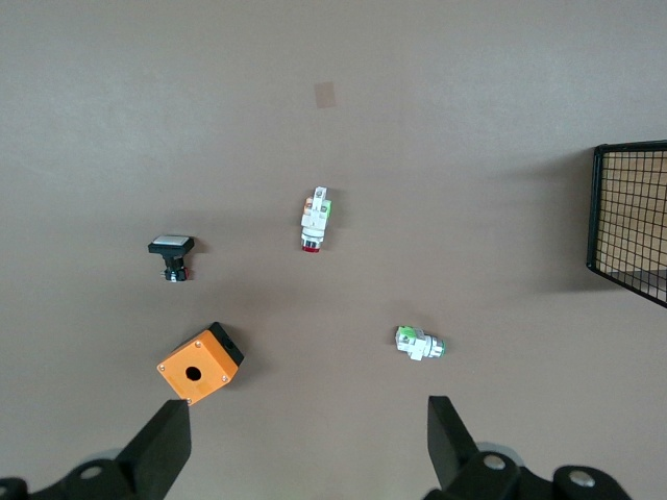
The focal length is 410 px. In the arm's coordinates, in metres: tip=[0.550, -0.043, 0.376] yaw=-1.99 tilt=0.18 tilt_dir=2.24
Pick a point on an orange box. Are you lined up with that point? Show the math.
Orange box: pixel (204, 364)
Where the gripper would land: (353, 229)
Error right in the image ≈ -0.194 m
Error up in the image ≈ -0.167 m
Image right, in the arm's axes = (cos(yaw), sin(yaw)) = (cos(-1.99), sin(-1.99)) = (-0.407, -0.913)
Image up, in the arm's axes = (-sin(yaw), cos(yaw)) = (0.913, -0.407)
Move = error right · image right + error up · image up = -0.194 · (-0.407, -0.913) + (-0.167) · (0.913, -0.407) = (-0.074, 0.245) m
Goal = tip + move = (0.550, -0.043) + (-0.074, 0.245) = (0.476, 0.202) m
Distance to move = √((-0.074)² + 0.245²) = 0.256 m
Lined up (within 0.02 m)? 0.256 ≥ 0.02, so no
